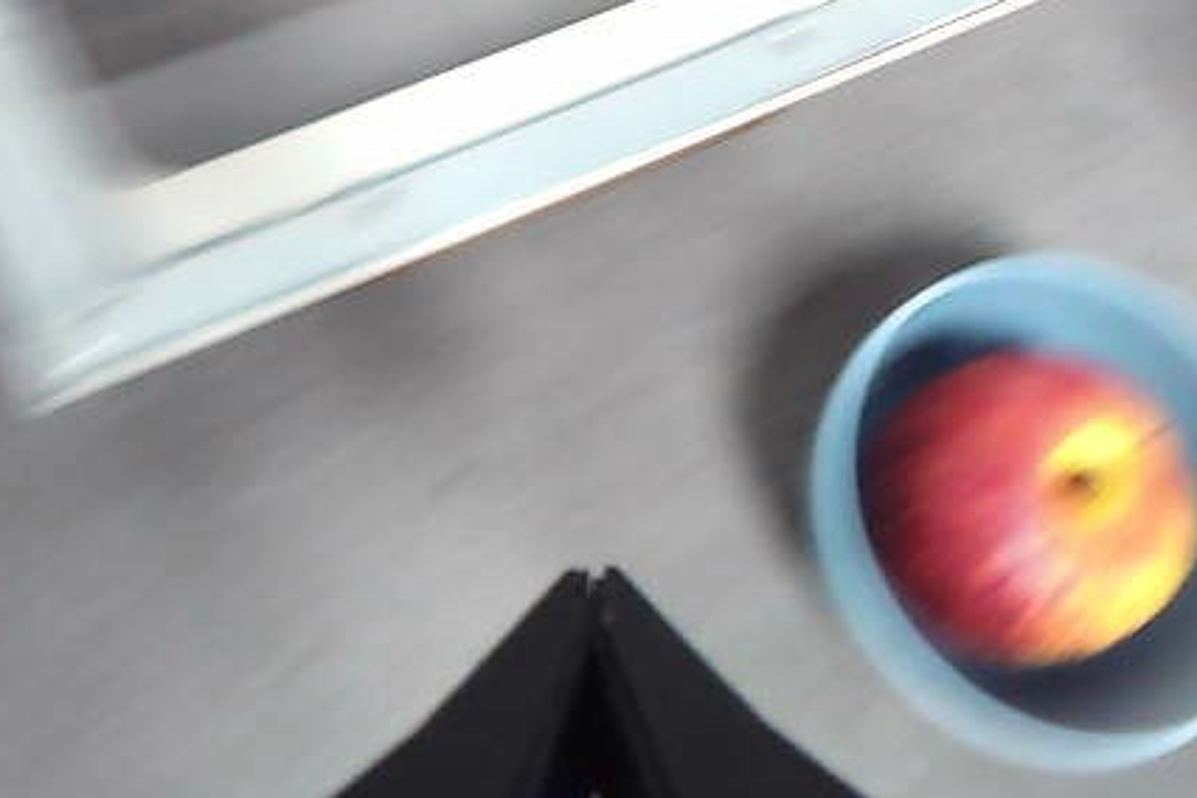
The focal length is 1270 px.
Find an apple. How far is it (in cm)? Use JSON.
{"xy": [1029, 479], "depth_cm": 29.3}
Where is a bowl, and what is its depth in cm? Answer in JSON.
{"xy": [1128, 703], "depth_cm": 31.1}
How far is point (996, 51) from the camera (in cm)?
39.7
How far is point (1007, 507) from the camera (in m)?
0.291
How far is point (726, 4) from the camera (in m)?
0.332
